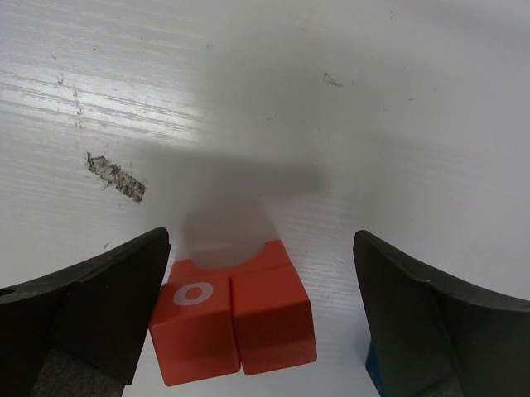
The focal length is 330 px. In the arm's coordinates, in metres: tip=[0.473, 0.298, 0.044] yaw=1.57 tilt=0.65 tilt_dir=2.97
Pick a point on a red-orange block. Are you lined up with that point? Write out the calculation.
Red-orange block: pixel (190, 326)
Where the gripper would land if it went straight down: (255, 221)
Error right in the image ≈ -0.028 m
Error up in the image ≈ -0.022 m
Image right, in the arm's axes = (cos(yaw), sin(yaw)) = (cos(1.57), sin(1.57)) = (0.001, 1.000)
Image up, in the arm's axes = (-sin(yaw), cos(yaw)) = (-1.000, 0.001)
Move = error right × image right + error up × image up = -0.028 × (0.001, 1.000) + (-0.022) × (-1.000, 0.001) = (0.022, -0.028) m
New position = tip + move = (0.473, 0.298) + (0.022, -0.028) = (0.495, 0.270) m
Length of the move = √(0.022² + (-0.028)²) = 0.036 m
Lined up (within 0.02 m)? 0.036 ≥ 0.02, so no
